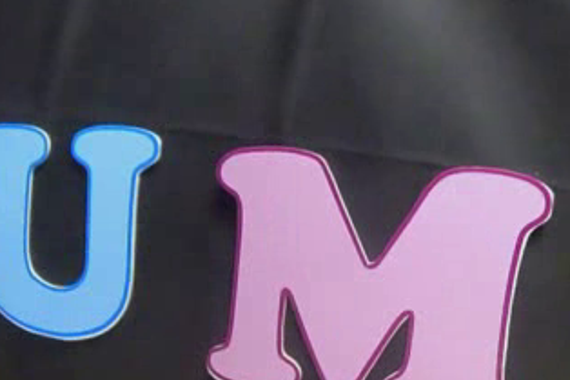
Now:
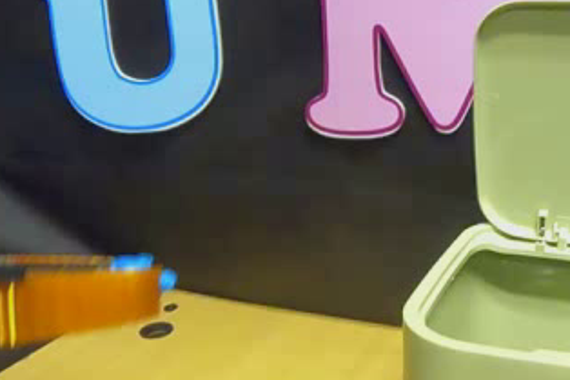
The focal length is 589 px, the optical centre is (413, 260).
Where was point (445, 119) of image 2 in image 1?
out of view
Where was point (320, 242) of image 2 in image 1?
out of view
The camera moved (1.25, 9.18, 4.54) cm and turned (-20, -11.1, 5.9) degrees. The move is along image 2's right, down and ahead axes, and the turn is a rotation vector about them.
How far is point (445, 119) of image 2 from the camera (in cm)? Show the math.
Same point in image 1: out of view, so can't triangulate
Estimated depth ≈ 57.7 cm
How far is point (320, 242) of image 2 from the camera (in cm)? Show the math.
Same point in image 1: out of view, so can't triangulate
Estimated depth ≈ 74.3 cm
